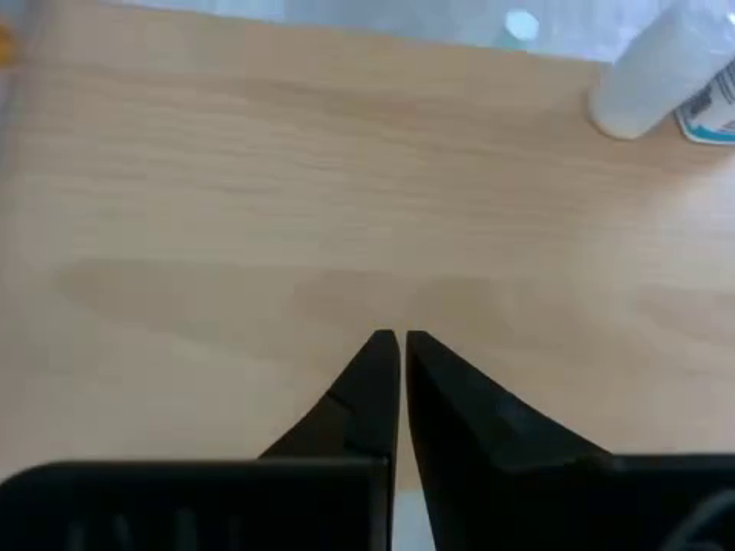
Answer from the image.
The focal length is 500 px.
The photo places the spot at pixel (164, 297) at a depth of 18.2cm.
Between the spot at pixel (584, 238) and the spot at pixel (590, 228), the distance is 0.6cm.
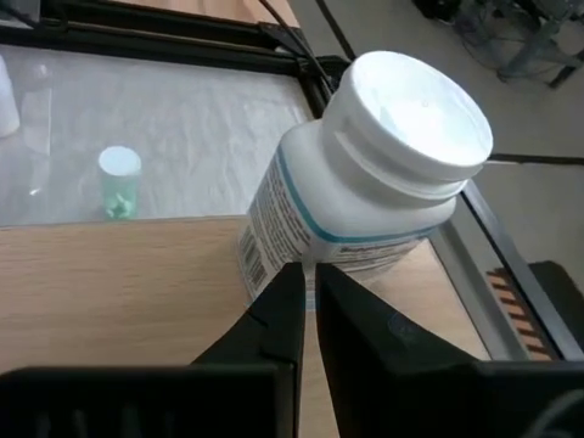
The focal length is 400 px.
The photo places the spot at pixel (28, 144) at a depth of 30.7cm.
Between the spot at pixel (28, 144) and the spot at pixel (167, 232), the distance is 24.1cm.
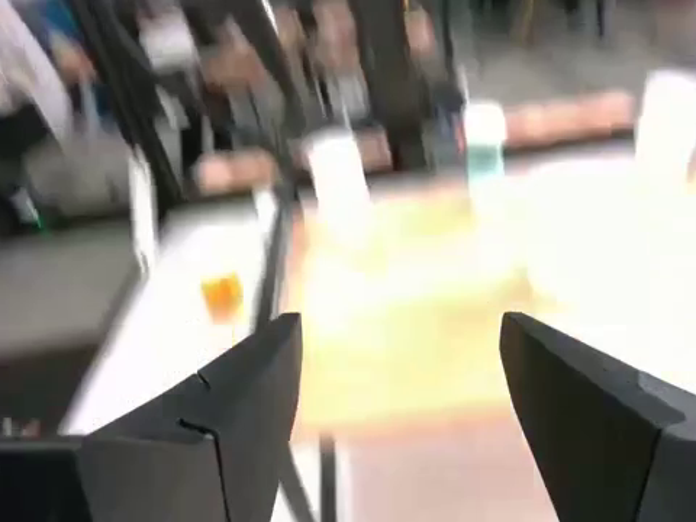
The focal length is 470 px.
The photo places the spot at pixel (445, 406) at a depth of 20.2cm.
Between the spot at pixel (158, 222) and the spot at pixel (677, 412), the distance is 71.8cm.
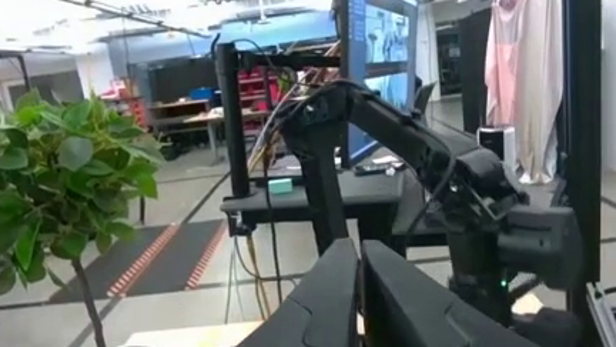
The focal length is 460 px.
The photo places the spot at pixel (27, 334) at a depth of 264.1cm.
Between the spot at pixel (615, 109) and the spot at pixel (27, 334), the distance is 451.0cm.
